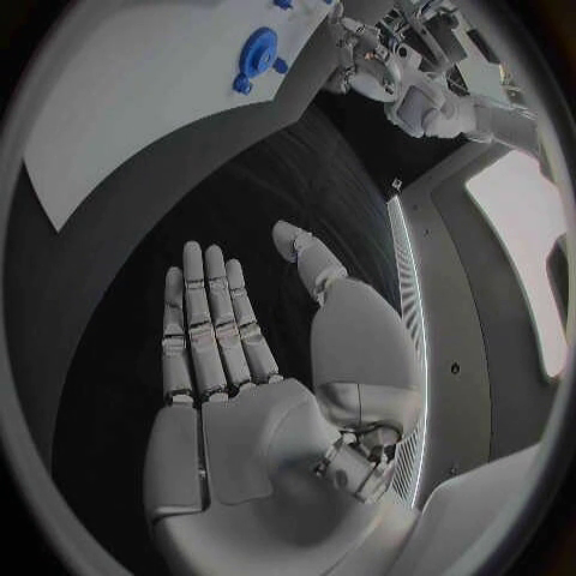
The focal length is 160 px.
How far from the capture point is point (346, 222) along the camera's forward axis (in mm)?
1236

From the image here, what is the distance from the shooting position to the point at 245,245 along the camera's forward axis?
2.071 feet

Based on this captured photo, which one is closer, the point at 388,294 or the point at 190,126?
the point at 190,126

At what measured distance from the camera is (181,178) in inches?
7.99

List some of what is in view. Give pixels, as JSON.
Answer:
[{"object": "board", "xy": [132, 120]}, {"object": "flat palm", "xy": [228, 397]}]

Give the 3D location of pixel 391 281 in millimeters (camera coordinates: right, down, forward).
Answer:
(1190, -52, 1560)

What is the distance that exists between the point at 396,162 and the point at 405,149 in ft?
1.054

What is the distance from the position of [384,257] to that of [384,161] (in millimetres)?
2145

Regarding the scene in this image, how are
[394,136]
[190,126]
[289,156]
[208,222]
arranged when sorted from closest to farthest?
[190,126]
[208,222]
[289,156]
[394,136]

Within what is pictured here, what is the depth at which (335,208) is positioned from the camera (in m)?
1.206

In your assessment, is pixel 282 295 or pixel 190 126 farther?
pixel 282 295

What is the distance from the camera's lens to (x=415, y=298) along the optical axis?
5.111 feet

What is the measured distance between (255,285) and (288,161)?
0.846 m

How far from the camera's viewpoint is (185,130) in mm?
137

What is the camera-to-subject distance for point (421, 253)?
6.124 feet

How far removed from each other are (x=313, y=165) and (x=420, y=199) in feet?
8.678

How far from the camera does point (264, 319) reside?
0.577 metres

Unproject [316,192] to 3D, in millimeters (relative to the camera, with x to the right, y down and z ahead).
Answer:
(235, -557, 1100)
